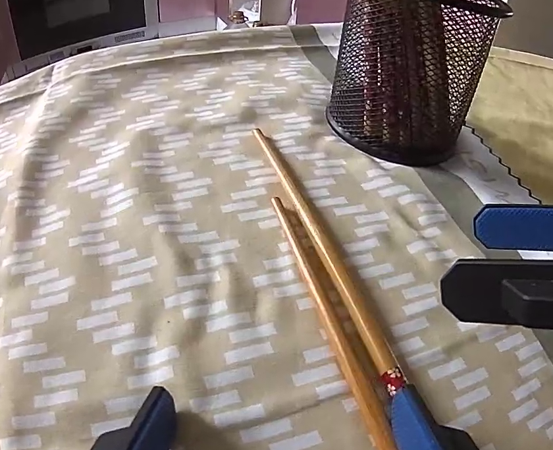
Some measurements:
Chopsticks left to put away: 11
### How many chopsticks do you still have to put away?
11 chopsticks

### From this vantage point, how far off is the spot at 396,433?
About 10.1cm

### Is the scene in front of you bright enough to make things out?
Yes, the scene is well lit and things are easy to make out.

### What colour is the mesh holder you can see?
The mesh holder is black.

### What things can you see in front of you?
I can see a pair of wooden chopsticks, a mesh holder with sticks in it, a patterned tablecloth and parts of grippers.

